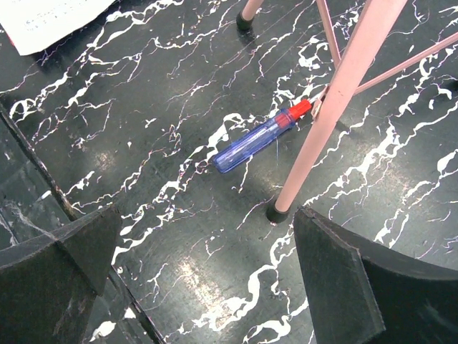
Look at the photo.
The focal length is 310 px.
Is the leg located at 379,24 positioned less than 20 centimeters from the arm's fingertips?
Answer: yes
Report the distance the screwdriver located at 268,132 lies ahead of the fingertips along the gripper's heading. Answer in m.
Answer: 0.161 meters
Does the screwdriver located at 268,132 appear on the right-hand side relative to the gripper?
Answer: yes
